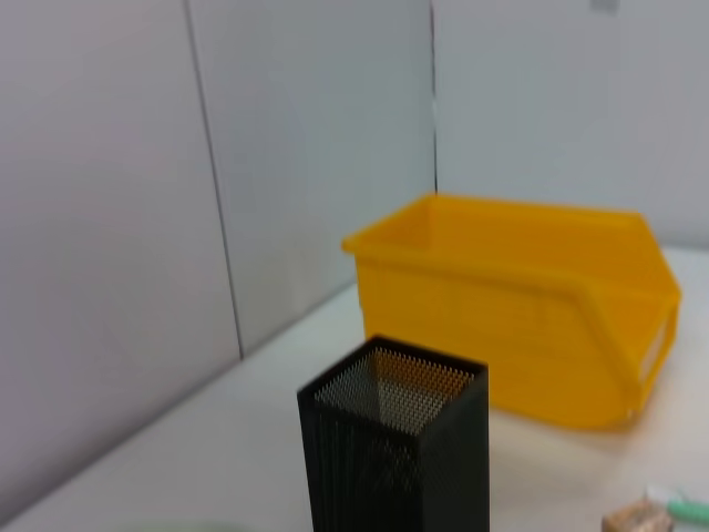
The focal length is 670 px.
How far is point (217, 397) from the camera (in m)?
0.548
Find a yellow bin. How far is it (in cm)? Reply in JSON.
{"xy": [559, 296], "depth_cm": 41.8}
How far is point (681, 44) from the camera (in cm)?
69.8
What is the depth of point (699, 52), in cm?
69.3
